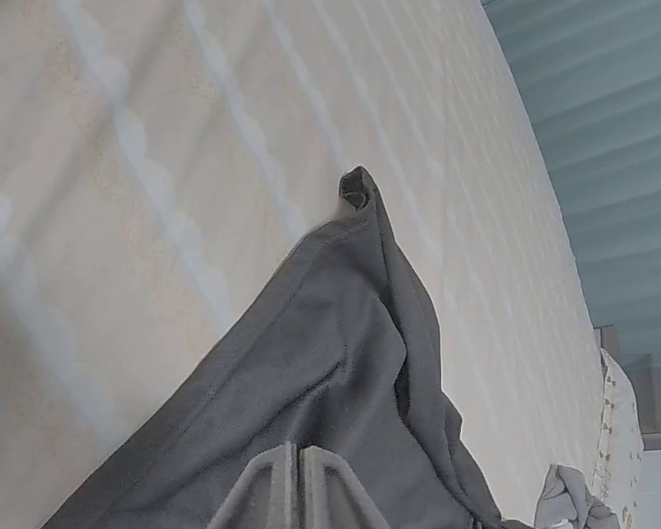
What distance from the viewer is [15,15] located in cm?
13.6

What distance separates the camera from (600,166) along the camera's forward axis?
4.267 ft

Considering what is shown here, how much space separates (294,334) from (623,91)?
1.445 m

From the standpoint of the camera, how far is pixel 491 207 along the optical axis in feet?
1.886

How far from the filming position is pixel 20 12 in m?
0.138

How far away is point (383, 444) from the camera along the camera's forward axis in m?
0.276

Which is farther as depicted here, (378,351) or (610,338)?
(610,338)

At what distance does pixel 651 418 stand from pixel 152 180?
191.1cm

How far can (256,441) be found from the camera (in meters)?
0.198

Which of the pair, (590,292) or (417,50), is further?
(590,292)

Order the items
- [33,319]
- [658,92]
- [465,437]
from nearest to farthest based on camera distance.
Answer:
[33,319], [465,437], [658,92]

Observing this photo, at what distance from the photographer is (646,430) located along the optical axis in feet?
4.558

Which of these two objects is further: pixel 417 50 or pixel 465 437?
pixel 417 50

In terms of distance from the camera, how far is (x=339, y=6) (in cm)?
35.2

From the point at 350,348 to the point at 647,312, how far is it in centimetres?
177.1

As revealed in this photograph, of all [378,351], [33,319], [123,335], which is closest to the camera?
[33,319]

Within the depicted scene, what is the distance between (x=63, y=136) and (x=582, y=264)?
5.688 feet

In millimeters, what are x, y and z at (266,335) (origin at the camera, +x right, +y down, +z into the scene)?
(-33, 37, 215)

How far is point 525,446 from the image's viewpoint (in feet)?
1.737

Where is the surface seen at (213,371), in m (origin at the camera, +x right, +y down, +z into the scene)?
(-0.053, 0.050, 0.187)

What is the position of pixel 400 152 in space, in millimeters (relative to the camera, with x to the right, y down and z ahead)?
(65, -102, 381)

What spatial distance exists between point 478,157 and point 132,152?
0.509m

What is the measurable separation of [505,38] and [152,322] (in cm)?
146.4
